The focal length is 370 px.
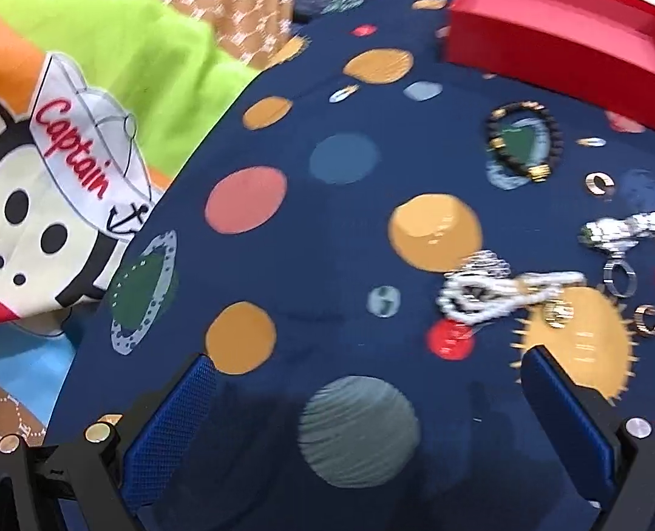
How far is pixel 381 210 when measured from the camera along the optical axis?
186 millimetres

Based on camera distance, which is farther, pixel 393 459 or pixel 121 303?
pixel 121 303

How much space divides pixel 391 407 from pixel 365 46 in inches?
10.14

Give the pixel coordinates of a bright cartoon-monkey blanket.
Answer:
(31,121)

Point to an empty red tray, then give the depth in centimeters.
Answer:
(565, 60), 19.2 centimeters

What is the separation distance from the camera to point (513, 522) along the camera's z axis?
11.3cm

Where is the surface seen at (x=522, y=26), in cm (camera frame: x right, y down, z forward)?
(12.5, -15.6, 18.3)

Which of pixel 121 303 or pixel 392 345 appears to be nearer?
pixel 392 345

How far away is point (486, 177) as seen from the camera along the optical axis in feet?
0.625

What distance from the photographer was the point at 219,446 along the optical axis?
0.141 m

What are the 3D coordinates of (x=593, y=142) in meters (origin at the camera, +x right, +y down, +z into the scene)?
(0.180, -0.083, 0.197)

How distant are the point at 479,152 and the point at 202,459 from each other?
0.216 meters

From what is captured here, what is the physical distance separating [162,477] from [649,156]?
1.059ft

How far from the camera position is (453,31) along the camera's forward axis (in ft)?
0.682

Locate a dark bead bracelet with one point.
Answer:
(524,139)

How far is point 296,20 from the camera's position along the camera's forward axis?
0.295 m

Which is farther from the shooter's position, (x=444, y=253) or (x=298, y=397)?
(x=444, y=253)

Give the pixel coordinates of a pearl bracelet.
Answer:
[504,290]

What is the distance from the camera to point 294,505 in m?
0.128

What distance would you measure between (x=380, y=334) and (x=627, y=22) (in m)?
0.491

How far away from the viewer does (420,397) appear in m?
0.144
